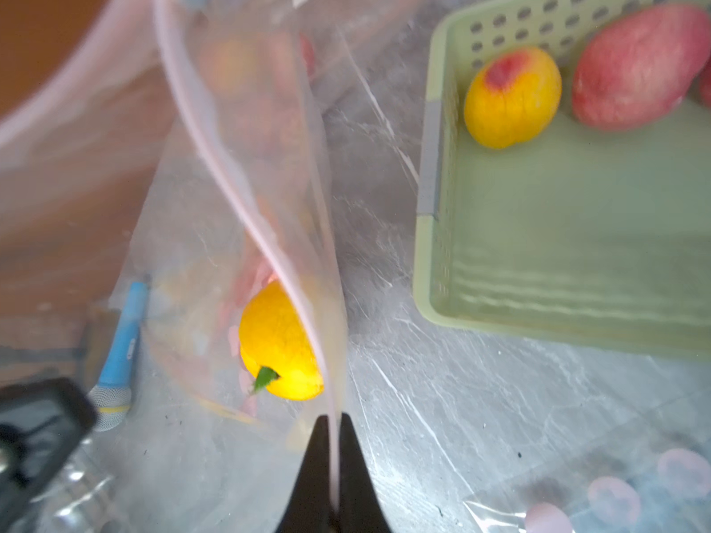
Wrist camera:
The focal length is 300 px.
Query: Estimate the camera's range to the green basket at pixel [433, 184]. I need it in m. Answer in JSON.
Result: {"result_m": 0.201}
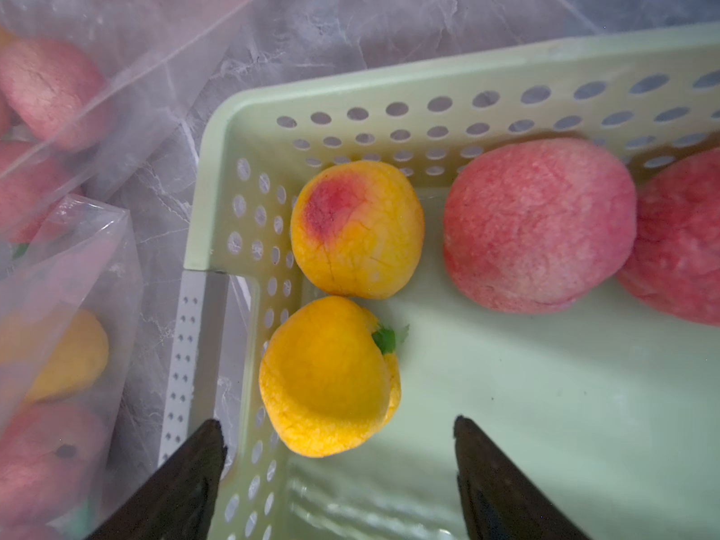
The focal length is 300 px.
Query: Estimate the camera's range to the green basket at pixel [429, 70]. I need it in m. Answer in JSON.
Result: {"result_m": 0.099}
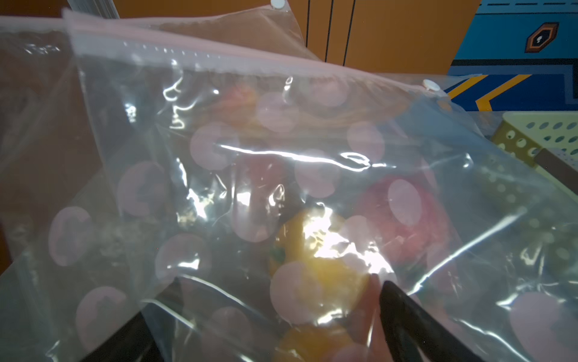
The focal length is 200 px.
Query: Estimate the camera's range to the spot at [498, 85]. I need it in m. Answer in JSON.
Result: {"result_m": 0.408}
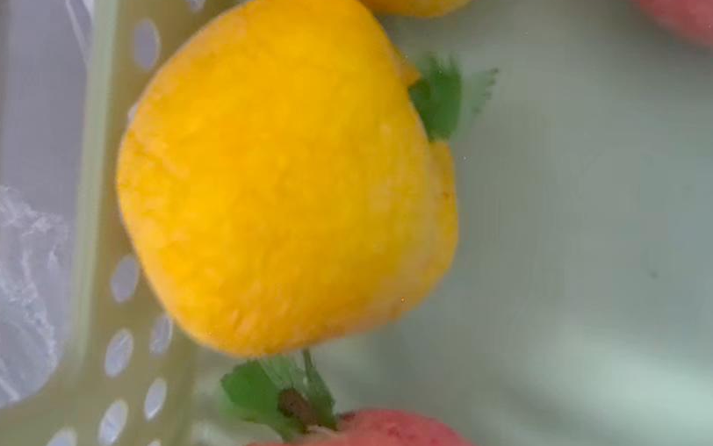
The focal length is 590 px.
Query: Estimate the camera's range to the spot at [566, 377]. I need it in m. Answer in JSON.
Result: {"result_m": 0.137}
